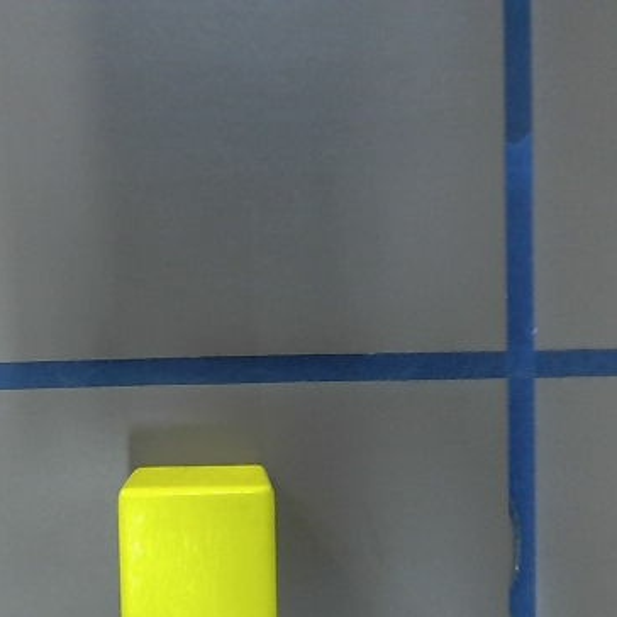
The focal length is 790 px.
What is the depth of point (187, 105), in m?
0.288
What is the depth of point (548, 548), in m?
0.303
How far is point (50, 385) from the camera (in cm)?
29.8
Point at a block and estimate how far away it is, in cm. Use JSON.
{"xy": [197, 524], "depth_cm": 24.9}
